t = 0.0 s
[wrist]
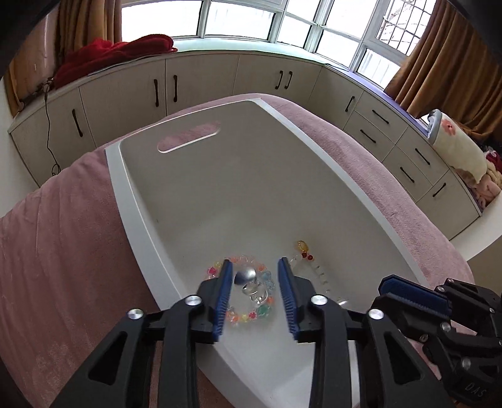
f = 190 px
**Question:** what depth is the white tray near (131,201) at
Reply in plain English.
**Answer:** The depth is 0.111 meters.

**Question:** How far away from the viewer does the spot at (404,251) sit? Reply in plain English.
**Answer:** The depth is 0.131 meters.

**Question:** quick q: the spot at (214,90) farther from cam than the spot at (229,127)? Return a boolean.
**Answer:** True

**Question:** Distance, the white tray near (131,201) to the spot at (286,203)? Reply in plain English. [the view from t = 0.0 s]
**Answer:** It's about 0.174 meters.

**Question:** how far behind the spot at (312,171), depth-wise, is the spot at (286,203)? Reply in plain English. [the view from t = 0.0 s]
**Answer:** About 0.055 meters further away.

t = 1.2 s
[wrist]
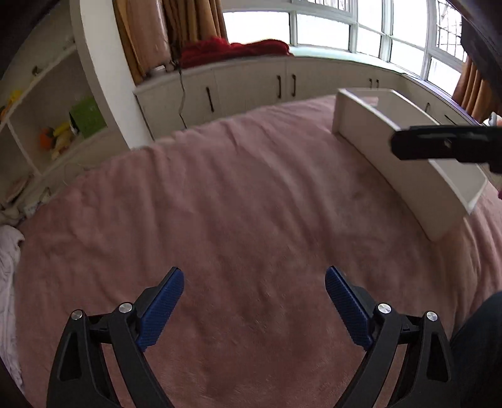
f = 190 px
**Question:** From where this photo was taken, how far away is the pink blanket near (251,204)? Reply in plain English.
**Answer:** Approximately 0.262 meters.

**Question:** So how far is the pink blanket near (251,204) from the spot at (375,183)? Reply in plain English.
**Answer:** Best guess: 0.202 meters.

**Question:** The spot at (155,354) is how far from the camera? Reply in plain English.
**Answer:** Looks like 0.159 meters.

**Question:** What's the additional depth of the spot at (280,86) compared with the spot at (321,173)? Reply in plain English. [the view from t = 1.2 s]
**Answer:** 0.517 meters more distance.

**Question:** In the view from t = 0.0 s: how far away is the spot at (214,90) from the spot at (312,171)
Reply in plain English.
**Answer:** It comes to 0.835 meters.

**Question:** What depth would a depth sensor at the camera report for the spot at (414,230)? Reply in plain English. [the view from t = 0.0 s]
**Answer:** The spot at (414,230) sits about 0.242 meters away.

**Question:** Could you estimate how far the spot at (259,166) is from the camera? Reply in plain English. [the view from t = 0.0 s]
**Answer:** Around 0.245 meters.

